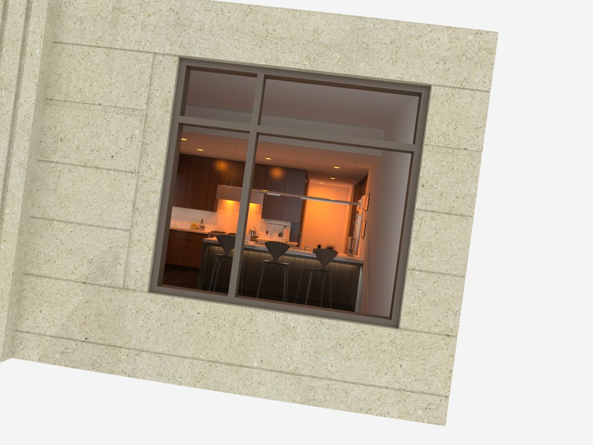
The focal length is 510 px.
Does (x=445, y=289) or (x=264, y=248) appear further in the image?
(x=264, y=248)

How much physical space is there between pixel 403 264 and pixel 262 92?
6.68 feet

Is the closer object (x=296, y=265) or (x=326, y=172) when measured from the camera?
(x=296, y=265)

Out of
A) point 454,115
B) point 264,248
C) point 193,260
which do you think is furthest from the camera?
point 193,260

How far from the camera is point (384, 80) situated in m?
4.65

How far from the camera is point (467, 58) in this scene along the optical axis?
179 inches

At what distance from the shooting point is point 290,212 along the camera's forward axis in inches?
456

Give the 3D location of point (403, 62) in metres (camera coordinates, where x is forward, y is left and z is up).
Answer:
(4.57, -0.95, 1.42)

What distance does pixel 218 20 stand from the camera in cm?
468

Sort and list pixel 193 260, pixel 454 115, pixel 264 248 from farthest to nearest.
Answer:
1. pixel 193 260
2. pixel 264 248
3. pixel 454 115

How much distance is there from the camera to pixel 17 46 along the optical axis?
467 centimetres

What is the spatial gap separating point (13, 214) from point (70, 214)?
1.59 feet

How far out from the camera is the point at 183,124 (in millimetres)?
4850

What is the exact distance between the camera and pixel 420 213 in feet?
15.0

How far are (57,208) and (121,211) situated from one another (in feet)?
2.06

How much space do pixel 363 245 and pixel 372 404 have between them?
454 centimetres

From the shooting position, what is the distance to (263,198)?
457 inches

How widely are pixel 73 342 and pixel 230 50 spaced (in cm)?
305

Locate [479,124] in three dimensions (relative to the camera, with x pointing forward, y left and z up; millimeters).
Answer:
(4542, -1616, 868)

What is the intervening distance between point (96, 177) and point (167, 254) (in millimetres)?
6757

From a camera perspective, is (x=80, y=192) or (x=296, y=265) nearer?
(x=80, y=192)

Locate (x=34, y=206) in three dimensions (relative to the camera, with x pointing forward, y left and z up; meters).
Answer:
(4.81, 2.45, 0.15)

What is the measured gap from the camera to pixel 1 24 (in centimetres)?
471
